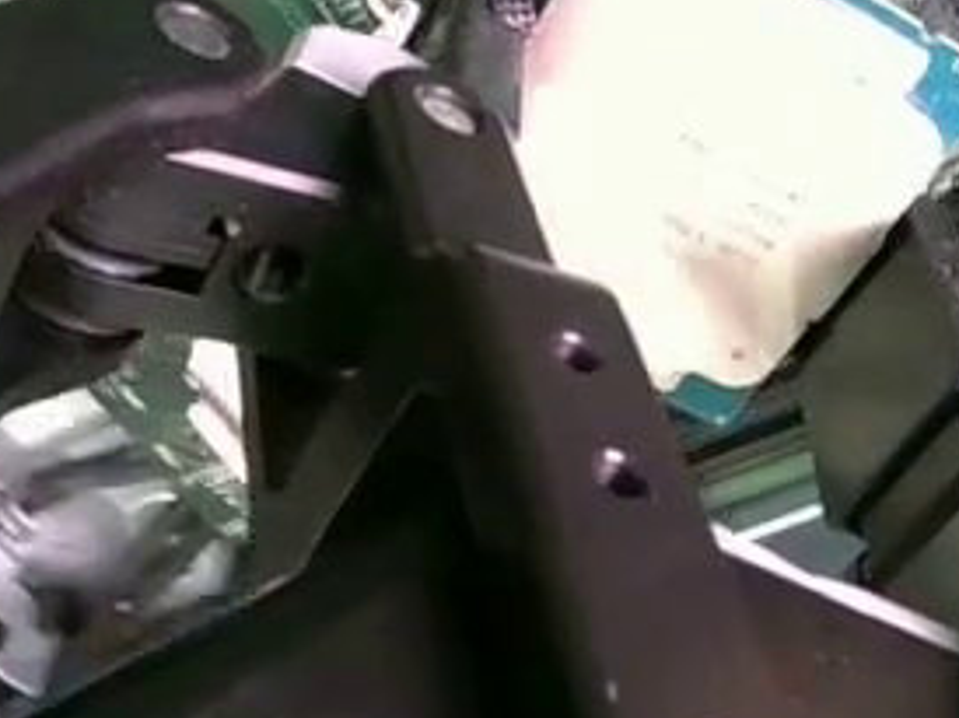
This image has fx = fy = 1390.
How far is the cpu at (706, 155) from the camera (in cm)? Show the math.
True span ≈ 4.4 cm
Edges: (527, 46), (871, 255)
Apparent span = √((871 − 527)² + (255 − 46)²) = 403 px
Depth = focal length × true span / apparent span = 1390 × 4.4 / 403 = 15.2 cm
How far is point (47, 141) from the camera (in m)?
0.089
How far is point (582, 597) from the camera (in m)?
0.071
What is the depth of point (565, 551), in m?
0.073
